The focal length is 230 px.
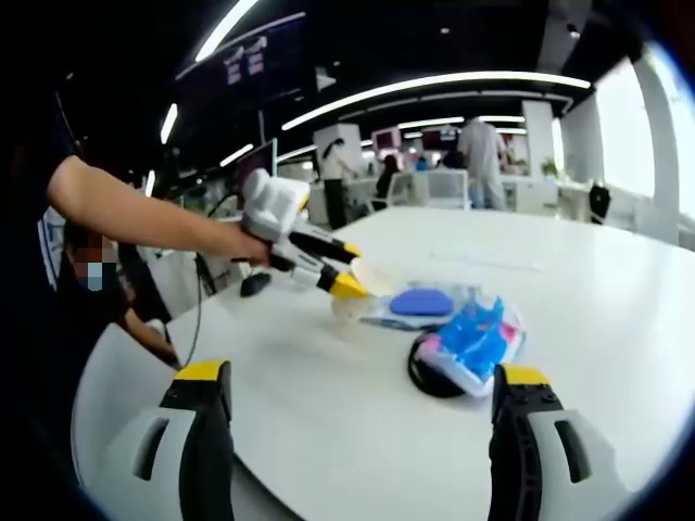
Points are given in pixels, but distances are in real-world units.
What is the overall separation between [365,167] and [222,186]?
11.651 feet

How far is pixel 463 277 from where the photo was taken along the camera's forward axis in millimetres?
453

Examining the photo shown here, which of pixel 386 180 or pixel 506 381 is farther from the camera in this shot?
pixel 386 180

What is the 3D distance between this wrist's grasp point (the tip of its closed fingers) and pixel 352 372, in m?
0.175

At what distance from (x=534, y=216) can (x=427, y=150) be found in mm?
2840

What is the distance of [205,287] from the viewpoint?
1.590m

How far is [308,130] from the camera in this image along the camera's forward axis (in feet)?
16.686

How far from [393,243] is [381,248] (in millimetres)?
48

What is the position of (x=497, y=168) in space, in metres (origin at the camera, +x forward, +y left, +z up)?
(2.151, -1.612, 1.110)

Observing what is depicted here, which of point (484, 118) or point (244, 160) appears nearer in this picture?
point (244, 160)

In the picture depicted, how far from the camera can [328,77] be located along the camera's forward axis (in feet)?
8.218

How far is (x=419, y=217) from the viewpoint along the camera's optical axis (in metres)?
0.959

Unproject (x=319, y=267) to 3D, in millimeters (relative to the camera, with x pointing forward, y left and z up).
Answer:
(273, 46, -4)

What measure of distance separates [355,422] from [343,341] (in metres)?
0.143

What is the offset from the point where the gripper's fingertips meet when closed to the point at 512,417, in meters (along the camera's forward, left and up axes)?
(-0.074, -0.042, 0.002)

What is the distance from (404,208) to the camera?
1171 mm

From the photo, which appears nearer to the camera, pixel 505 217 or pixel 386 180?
pixel 505 217

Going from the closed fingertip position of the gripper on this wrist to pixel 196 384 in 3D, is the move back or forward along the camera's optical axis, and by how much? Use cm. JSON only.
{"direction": "back", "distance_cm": 6.0}

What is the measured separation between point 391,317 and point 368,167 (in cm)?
529.9

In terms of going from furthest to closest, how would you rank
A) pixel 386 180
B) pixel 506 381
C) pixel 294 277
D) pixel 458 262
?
pixel 386 180, pixel 458 262, pixel 294 277, pixel 506 381

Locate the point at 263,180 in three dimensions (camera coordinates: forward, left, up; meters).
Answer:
(0.224, 0.104, 0.091)

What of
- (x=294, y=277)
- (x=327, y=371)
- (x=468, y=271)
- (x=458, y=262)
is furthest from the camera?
(x=458, y=262)

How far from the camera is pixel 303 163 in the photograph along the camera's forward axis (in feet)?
16.258

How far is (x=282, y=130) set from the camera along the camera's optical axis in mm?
4933

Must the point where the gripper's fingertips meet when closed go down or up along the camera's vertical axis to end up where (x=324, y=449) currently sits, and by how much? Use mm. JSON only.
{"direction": "down", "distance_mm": 134}

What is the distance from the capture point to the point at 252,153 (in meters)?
0.708

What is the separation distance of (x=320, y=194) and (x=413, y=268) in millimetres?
4050
